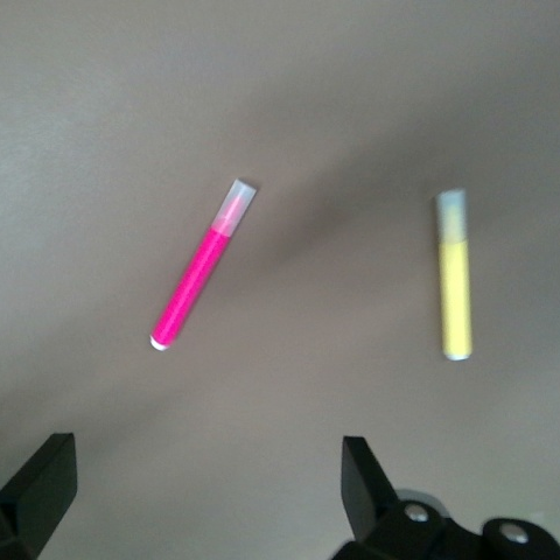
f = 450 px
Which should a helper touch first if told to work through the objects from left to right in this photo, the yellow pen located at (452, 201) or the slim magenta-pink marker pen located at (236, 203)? the slim magenta-pink marker pen
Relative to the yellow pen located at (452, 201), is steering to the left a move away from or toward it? away from
